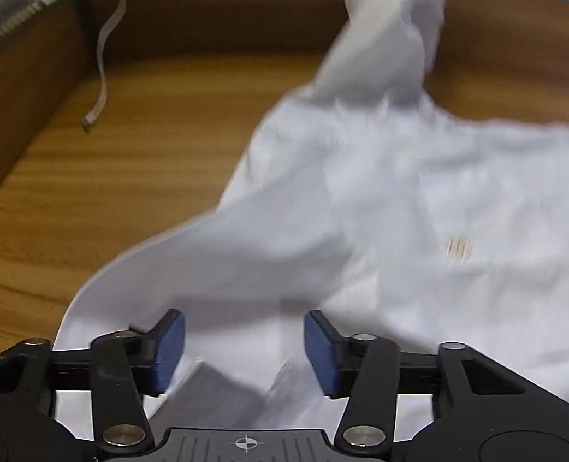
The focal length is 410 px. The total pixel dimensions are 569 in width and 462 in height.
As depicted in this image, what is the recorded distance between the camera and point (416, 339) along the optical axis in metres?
0.240

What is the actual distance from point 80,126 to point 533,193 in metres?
0.480

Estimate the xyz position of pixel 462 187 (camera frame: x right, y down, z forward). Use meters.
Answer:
(0.154, -0.036, 0.327)

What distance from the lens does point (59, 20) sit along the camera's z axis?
16.71 inches

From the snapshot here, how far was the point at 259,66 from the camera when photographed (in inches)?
18.95

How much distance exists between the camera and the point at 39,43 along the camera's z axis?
0.399m

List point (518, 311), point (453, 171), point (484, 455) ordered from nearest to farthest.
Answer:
point (484, 455) → point (518, 311) → point (453, 171)

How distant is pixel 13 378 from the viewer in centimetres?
7.2

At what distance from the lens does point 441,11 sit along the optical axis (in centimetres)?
40.8

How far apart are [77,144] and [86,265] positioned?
0.172 m

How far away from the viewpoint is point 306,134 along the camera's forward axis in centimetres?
35.1

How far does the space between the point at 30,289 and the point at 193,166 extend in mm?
181

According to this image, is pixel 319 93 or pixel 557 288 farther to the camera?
pixel 319 93

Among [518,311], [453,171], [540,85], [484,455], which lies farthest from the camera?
[540,85]

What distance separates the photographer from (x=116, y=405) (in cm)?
6.6

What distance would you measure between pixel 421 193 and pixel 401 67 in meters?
0.151

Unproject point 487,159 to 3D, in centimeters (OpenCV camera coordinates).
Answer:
(19.5, -6.6, 35.0)

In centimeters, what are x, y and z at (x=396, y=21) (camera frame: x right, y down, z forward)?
(11.4, -20.3, 35.3)

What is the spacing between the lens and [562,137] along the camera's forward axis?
0.371 meters

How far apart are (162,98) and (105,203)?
17.1 centimetres

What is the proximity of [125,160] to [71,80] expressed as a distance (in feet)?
0.707

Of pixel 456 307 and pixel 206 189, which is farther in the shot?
pixel 206 189

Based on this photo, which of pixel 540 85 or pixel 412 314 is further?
pixel 540 85
